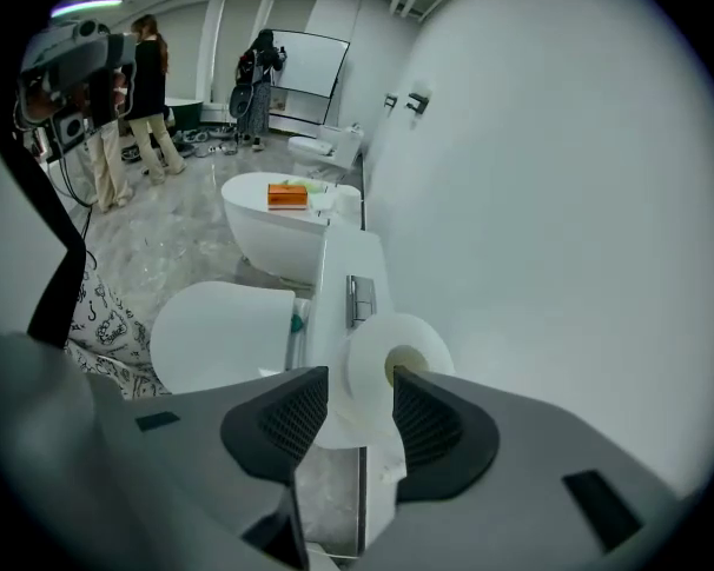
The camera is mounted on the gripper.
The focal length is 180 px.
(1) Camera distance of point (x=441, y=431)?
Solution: roughly 6.3 cm
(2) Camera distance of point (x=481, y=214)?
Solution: roughly 38.6 cm
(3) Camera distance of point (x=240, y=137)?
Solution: roughly 189.6 cm
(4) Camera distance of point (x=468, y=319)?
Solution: roughly 38.7 cm
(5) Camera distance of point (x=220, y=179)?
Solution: roughly 139.0 cm
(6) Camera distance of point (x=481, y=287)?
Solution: roughly 36.7 cm
